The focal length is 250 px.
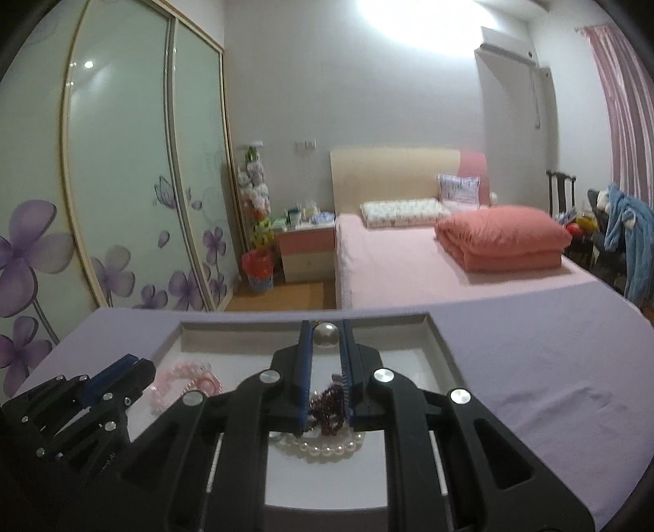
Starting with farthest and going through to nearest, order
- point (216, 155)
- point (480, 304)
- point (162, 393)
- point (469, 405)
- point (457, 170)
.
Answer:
point (457, 170)
point (216, 155)
point (480, 304)
point (162, 393)
point (469, 405)

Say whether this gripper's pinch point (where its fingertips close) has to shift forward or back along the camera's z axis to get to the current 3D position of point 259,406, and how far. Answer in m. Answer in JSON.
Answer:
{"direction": "back", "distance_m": 0.068}

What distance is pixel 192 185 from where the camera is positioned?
1386 millimetres

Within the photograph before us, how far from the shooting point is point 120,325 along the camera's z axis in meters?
0.338

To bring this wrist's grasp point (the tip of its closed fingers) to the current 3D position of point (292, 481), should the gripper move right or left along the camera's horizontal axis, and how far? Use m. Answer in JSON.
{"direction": "left", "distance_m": 0.027}

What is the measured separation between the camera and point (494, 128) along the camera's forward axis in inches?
67.61

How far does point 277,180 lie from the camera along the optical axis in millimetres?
2027

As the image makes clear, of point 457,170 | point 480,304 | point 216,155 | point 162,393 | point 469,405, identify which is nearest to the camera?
point 469,405

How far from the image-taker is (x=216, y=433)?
5.8 cm

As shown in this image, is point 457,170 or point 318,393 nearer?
point 318,393

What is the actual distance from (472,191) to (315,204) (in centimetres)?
135.5

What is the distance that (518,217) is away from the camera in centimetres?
94.8

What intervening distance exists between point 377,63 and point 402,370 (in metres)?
2.322

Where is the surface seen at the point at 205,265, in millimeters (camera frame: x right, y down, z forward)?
(-801, -11, 1529)

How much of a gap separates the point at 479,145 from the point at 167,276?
8.611ft

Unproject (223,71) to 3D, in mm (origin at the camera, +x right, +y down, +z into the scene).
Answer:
(-931, -1760, 1612)

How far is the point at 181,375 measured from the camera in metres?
0.235

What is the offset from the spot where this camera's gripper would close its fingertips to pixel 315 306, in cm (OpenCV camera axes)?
(-7.7, 23.0, 157.1)

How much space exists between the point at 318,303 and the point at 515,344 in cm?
152.5

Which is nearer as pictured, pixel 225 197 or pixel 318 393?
pixel 318 393

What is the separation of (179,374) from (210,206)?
1.649m

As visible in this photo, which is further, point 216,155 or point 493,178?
point 493,178

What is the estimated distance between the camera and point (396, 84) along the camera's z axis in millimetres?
1665

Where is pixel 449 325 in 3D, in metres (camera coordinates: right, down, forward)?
(0.156, 0.075, 0.287)

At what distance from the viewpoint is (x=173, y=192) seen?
1219 mm

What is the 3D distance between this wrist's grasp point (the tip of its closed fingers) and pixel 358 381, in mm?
56

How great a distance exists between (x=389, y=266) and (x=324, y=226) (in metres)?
0.818
